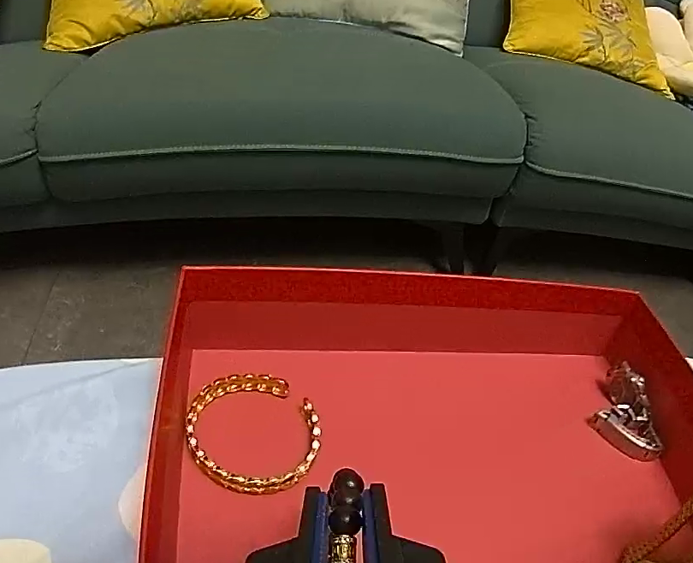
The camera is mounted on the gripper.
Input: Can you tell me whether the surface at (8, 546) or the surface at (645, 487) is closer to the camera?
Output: Weighing the surface at (8, 546) against the surface at (645, 487) for camera distance, the nearer is the surface at (8, 546).
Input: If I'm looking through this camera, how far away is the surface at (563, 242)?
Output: The surface at (563, 242) lies at roughly 119.9 centimetres from the camera.
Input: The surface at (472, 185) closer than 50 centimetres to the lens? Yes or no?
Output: no
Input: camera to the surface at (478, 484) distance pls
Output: From the lens, the surface at (478, 484) is about 21.0 centimetres away.
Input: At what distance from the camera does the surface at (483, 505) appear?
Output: Measured from the camera, the surface at (483, 505) is 20.1 centimetres away.
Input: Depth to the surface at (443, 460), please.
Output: From the viewpoint of this photo, the surface at (443, 460) is 21.8 centimetres away.
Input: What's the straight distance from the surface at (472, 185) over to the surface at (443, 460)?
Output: The 3D distance between the surface at (472, 185) and the surface at (443, 460) comes to 61.9 centimetres.
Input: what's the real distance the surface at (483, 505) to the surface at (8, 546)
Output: The surface at (483, 505) and the surface at (8, 546) are 19.5 centimetres apart.
